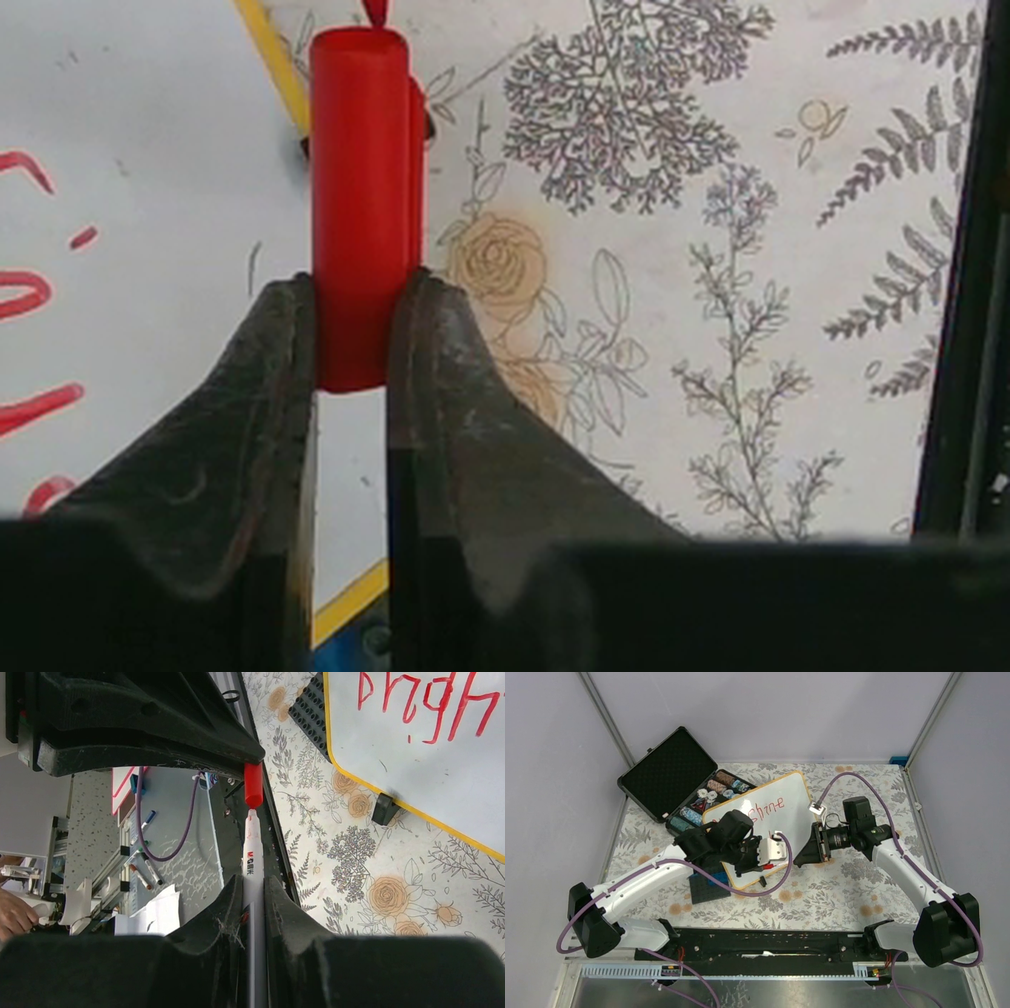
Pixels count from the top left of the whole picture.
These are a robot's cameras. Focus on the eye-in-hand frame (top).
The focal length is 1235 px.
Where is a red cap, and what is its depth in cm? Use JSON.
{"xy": [364, 147], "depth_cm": 13.3}
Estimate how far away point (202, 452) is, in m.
0.089
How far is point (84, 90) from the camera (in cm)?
27.0
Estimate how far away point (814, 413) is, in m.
0.320
